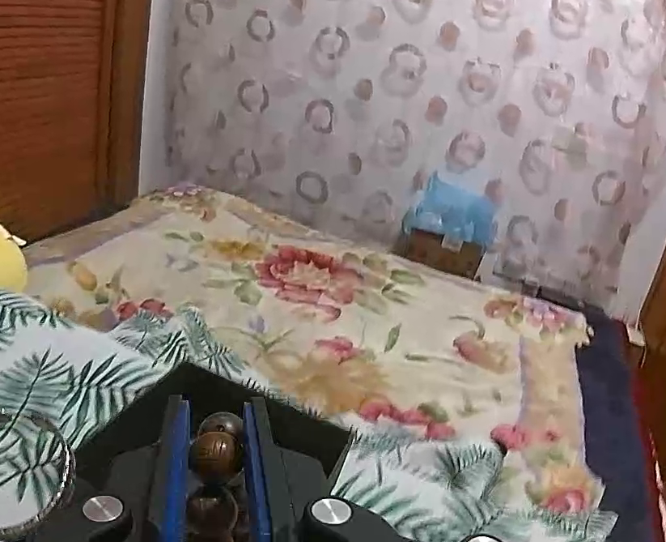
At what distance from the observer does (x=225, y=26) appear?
6.627ft

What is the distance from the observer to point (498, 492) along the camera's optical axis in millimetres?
701

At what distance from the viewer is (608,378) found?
1.078 metres

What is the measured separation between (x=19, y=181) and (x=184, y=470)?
3.931 ft

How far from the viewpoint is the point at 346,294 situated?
3.980 feet

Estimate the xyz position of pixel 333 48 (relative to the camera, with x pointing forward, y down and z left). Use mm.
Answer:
(1961, -930, -40)

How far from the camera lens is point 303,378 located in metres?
0.866

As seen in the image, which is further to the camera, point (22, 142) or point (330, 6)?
point (330, 6)

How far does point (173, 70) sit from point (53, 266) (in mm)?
1580

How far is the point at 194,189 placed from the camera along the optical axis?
1.528 meters

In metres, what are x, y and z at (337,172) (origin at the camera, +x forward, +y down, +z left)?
(2.152, -0.427, -0.029)

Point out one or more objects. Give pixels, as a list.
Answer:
- dark wooden bead bracelet (214, 457)
- silver bangle (57, 457)

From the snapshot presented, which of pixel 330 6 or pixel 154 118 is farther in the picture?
pixel 154 118

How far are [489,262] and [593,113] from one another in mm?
786

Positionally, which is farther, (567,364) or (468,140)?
(468,140)

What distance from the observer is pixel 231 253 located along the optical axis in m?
1.278

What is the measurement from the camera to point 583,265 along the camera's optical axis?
194.9 cm

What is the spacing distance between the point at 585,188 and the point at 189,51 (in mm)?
1838
